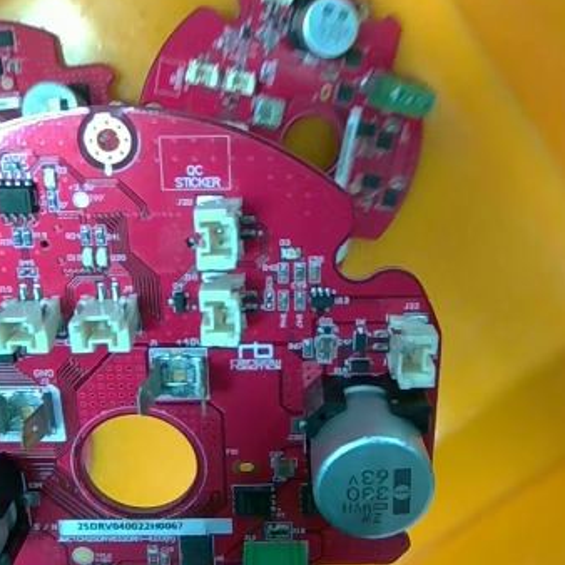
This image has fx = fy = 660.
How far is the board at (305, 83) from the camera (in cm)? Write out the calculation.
True size ≈ 8.3 cm
Edge pixels: (192, 13), (418, 153)
Size in pixels = √((418 - 192)² + (153 - 13)²) = 266 px
Depth = focal length × true size / size in pixels = 660 × 8.3 / 266 = 20.6 cm
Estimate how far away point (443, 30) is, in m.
0.21
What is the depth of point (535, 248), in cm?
23.3
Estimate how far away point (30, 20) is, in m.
0.20
